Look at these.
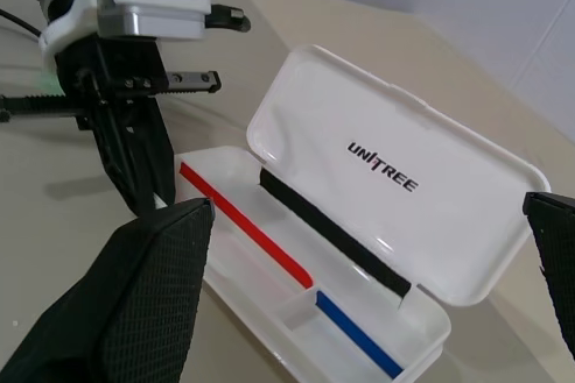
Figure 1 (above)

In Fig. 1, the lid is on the right.
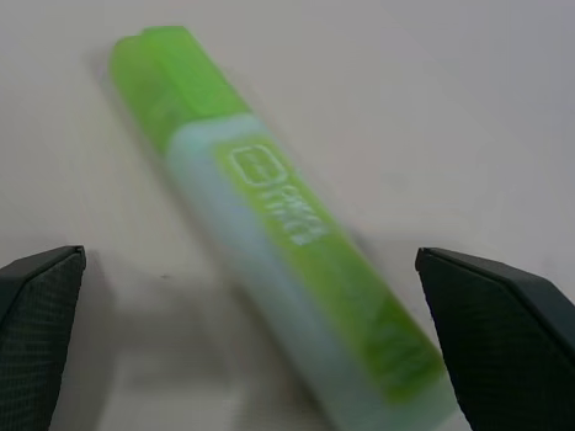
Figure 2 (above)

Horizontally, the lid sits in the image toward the left.
